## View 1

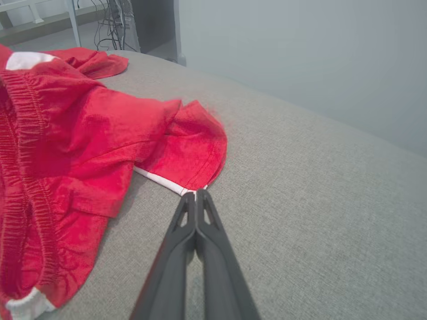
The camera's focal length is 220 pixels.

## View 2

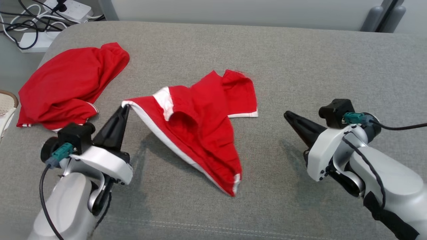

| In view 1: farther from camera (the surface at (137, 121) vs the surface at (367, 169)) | surface at (367, 169) |
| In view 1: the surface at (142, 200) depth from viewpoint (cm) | 21.1 |
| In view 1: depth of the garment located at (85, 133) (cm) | 18.8 |
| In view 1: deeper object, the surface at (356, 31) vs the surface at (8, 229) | surface at (356, 31) |
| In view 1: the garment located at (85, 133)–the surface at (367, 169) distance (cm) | 30.7 |
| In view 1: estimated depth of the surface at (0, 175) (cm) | 15.1 |
